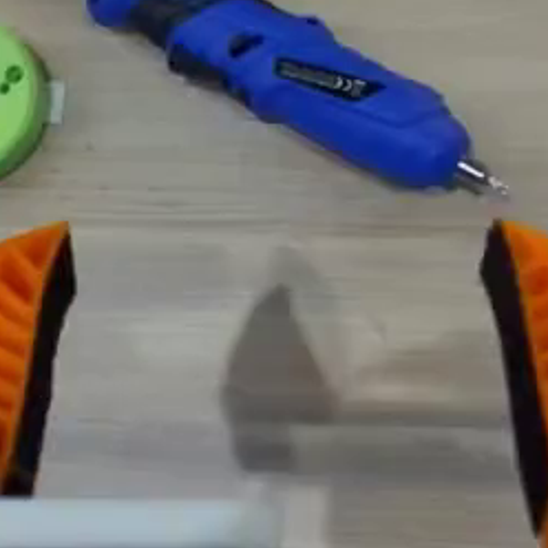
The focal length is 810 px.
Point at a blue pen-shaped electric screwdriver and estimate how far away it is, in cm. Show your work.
Location: (246, 47)
Opposite edges: (282, 123), (328, 30)
Size in pixels = √((328 - 282)² + (123 - 30)²) = 104 px
Physical size ≈ 4.9 cm
Distance from the camera = focal length × physical size / size in pixels = 810 × 4.9 / 104 = 38.2 cm
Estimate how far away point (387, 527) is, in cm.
37.0
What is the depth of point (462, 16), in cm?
41.6
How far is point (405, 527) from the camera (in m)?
0.369
